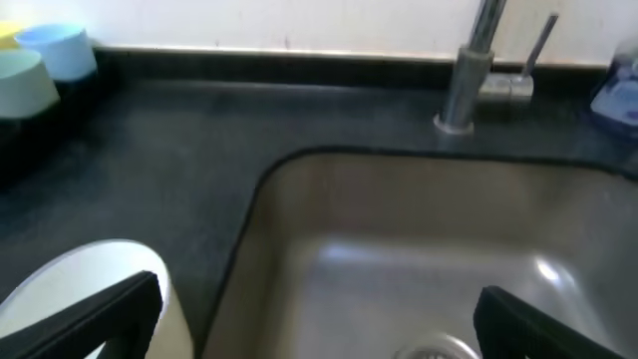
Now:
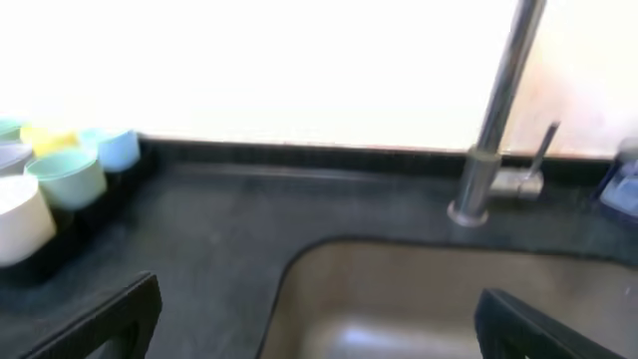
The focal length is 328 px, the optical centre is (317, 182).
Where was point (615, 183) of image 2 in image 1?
[608, 89]
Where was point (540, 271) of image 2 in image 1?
[524, 180]
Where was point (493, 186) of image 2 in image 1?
[483, 90]
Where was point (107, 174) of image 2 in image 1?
[56, 82]
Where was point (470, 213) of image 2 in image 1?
[456, 123]
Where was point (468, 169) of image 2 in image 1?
[456, 72]
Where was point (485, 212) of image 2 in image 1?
[471, 124]
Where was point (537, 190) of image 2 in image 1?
[530, 94]
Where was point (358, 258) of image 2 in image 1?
[338, 169]
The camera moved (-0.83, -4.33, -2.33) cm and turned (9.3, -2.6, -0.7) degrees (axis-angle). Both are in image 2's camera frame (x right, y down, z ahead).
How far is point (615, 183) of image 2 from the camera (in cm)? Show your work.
In image 1: (608, 89)
Lens distortion: small
Corrected for the turn = (608, 89) rotated by (-9.3, 2.6, 0.7) degrees = (627, 145)
Disparity in y = 145 - 183 = -38 px
Pixels from centre = 145 - 182 = -37 px
Depth = (focal length * move down - pixels from centre * move ahead) / disparity = (328 * (-4.33) - (-37) * (-2.33)) / (-38) = (-1420.24 - 86.21) / (-38) = -1506.45 / (-38) = 39.6 cm
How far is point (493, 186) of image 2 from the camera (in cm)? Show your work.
In image 1: (483, 90)
Lens distortion: small
Corrected for the turn = (483, 90) rotated by (-9.3, 2.6, 0.7) degrees = (497, 146)
Disparity in y = 146 - 186 = -40 px
Pixels from centre = 146 - 182 = -36 px
Depth = (focal length * move down - pixels from centre * move ahead) / disparity = (328 * (-4.33) - (-36) * (-2.33)) / (-40) = (-1420.24 - 83.88) / (-40) = -1504.12 / (-40) = 37.6 cm
